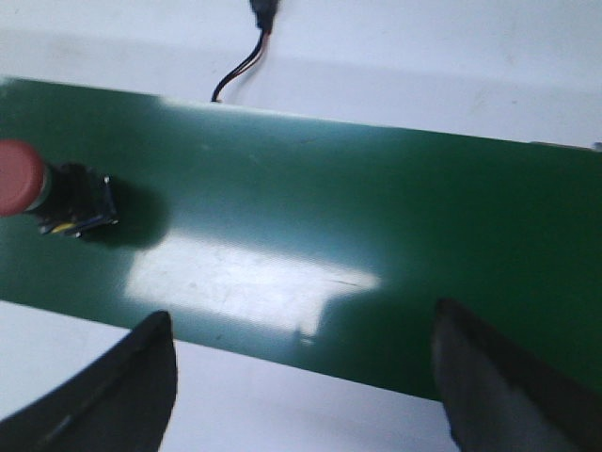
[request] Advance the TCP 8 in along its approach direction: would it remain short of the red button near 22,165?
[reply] no
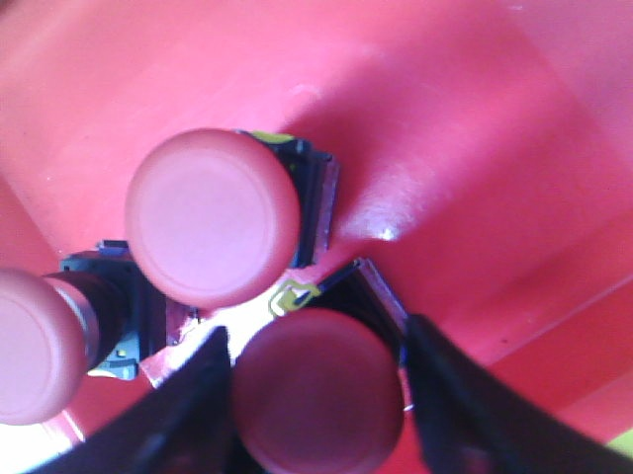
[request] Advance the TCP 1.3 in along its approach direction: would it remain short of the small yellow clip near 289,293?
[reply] yes
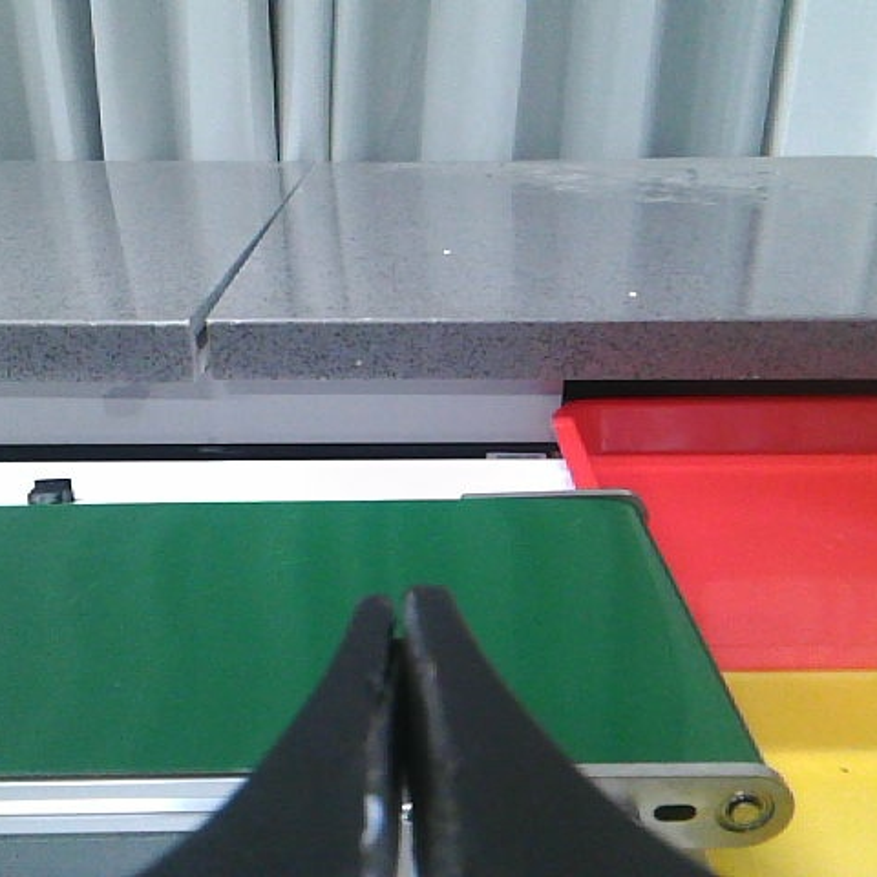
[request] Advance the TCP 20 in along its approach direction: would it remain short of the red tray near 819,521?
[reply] no
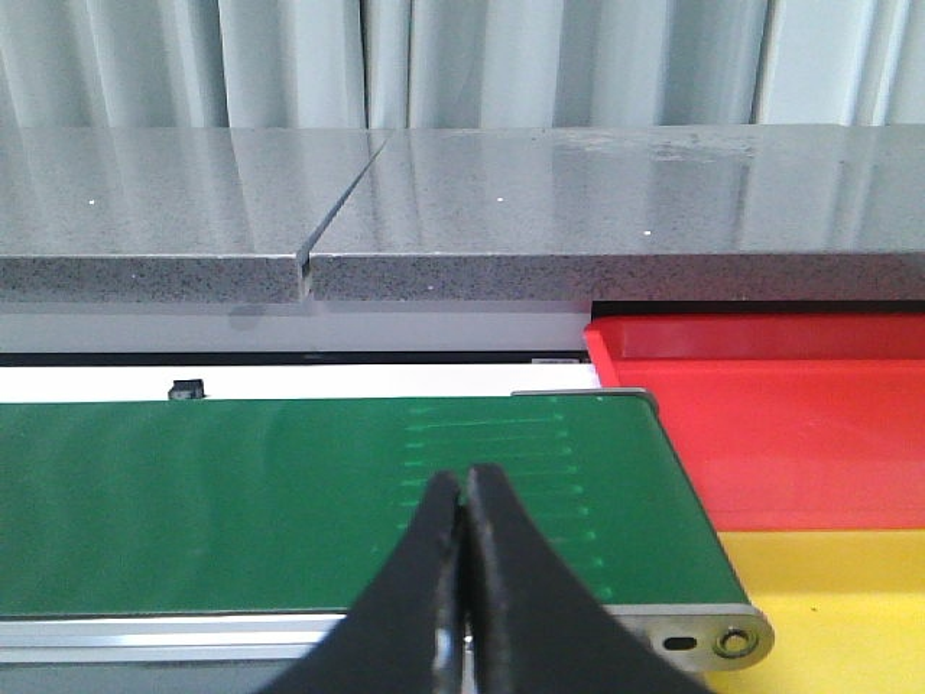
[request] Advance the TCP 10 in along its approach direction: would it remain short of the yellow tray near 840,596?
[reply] no
